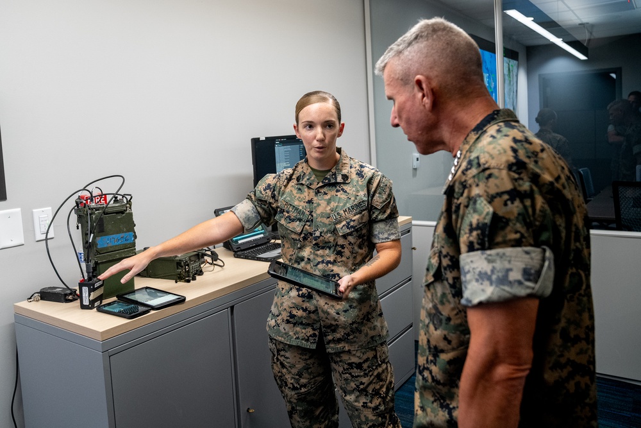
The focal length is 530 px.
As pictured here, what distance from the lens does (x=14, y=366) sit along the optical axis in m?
1.88

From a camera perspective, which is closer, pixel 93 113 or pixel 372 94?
pixel 93 113

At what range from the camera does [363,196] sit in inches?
69.0

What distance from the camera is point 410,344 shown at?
10.1 feet

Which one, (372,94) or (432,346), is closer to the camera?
(432,346)

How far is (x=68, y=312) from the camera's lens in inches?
66.1

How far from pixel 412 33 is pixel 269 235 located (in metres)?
1.71

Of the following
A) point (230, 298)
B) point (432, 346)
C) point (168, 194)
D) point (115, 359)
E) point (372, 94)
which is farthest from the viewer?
point (372, 94)

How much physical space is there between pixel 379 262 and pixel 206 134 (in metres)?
1.26

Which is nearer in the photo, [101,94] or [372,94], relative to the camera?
[101,94]

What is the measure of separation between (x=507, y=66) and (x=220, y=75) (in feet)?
5.68

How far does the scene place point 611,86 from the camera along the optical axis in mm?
2918

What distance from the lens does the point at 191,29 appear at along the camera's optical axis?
97.7 inches

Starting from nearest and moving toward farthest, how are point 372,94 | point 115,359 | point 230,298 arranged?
1. point 115,359
2. point 230,298
3. point 372,94

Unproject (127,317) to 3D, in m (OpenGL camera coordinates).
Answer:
(-0.57, -0.31, -1.59)

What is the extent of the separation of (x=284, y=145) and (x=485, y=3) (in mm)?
1592

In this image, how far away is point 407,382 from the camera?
3.01 m

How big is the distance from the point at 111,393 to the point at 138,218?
0.90 meters

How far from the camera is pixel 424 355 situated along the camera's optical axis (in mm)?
1041

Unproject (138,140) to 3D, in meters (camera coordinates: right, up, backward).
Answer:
(-0.77, 0.31, -2.26)

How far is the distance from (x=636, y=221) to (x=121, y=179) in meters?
2.61

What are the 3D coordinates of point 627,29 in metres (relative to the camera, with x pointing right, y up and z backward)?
(1.65, 0.99, -2.86)

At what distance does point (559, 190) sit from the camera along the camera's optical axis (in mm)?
875
